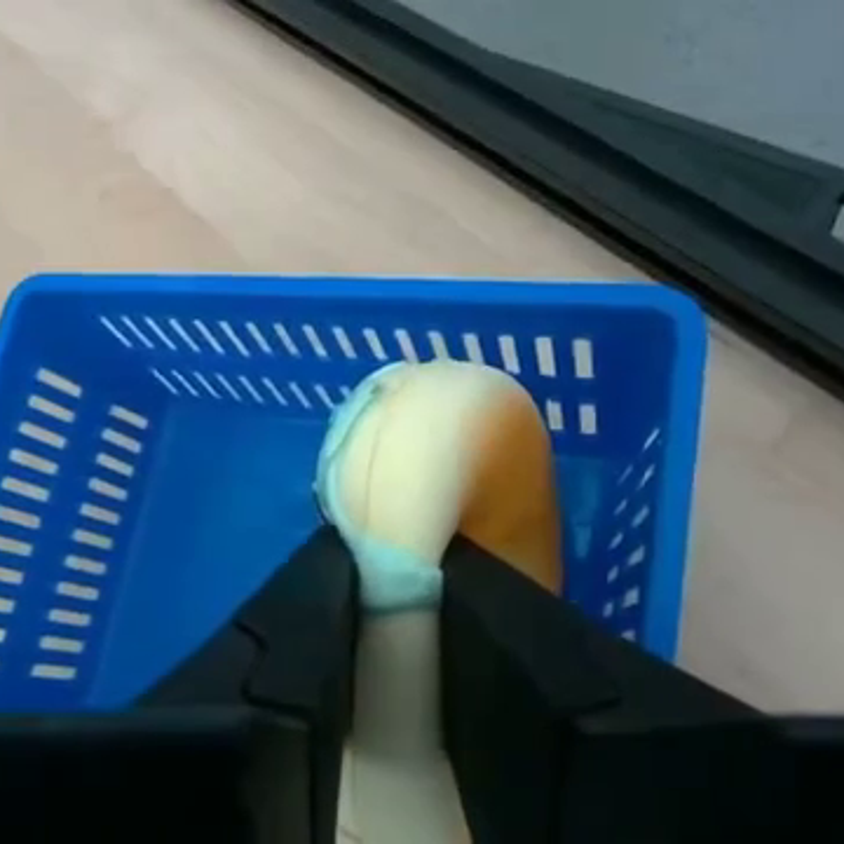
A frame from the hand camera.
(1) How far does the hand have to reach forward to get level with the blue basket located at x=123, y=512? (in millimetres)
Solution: Roughly 89 mm.
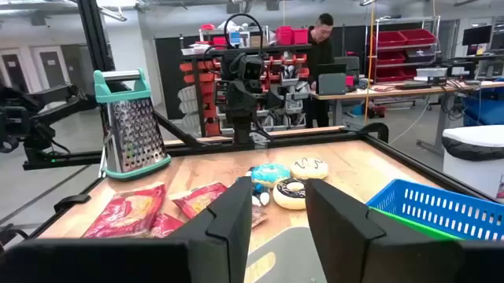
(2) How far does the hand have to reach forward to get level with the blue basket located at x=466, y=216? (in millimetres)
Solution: Roughly 190 mm.
